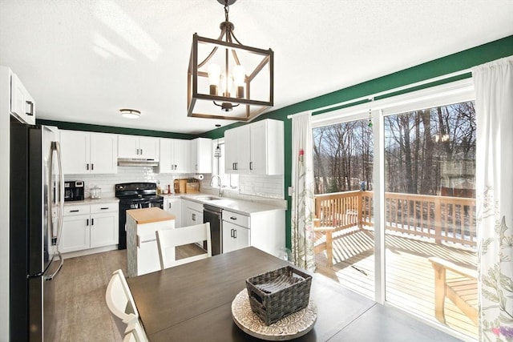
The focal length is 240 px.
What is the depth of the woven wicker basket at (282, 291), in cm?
104.6
